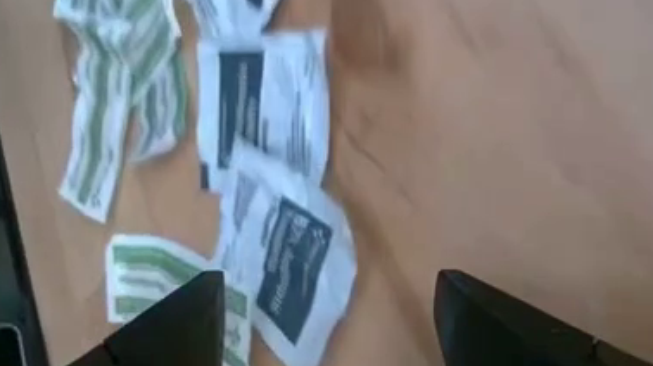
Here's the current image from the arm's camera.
Input: need to line the fingers up with the long green-striped packet at (154, 265), which way, left or right? Tell me briefly.
Output: left
Input: Approach-axis distance from fingertips to the long green-striped packet at (154, 265), please. (Unit: centimetres) Tell me briefly.
Output: Close to 9.0 cm.
